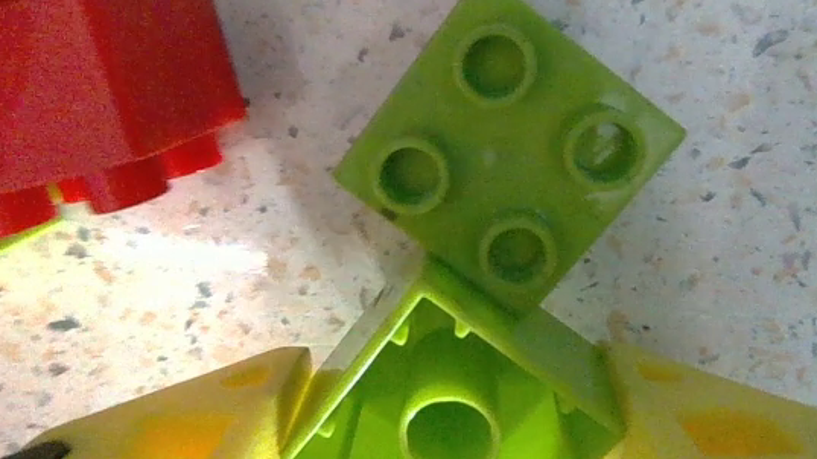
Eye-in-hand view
Would a ruler show the green brick located at (510, 145) as wider than 7.1 centimetres?
1: Yes 2: No
=> 2
What's the camera depth reading for the green brick located at (510, 145)?
1: 10 centimetres 2: 7 centimetres
=> 2
